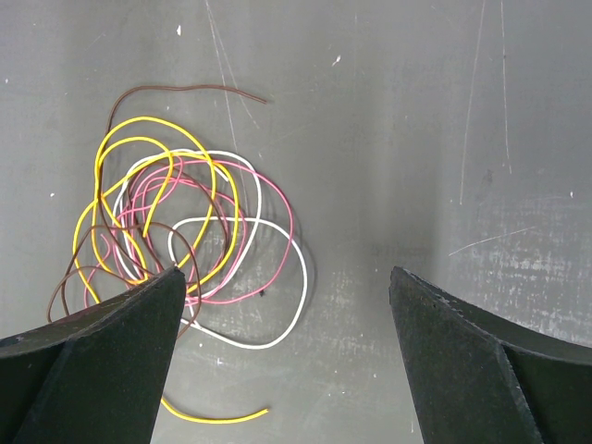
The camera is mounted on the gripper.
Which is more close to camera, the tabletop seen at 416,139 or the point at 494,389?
Closer: the point at 494,389
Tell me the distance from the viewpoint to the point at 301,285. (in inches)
8.6 in or so.
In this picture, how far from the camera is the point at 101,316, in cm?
9.0 cm, roughly.
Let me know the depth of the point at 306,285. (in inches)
It's 8.5 in away.
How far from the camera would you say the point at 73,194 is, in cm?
It's roughly 27.5 cm from the lens.
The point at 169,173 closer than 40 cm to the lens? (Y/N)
Y
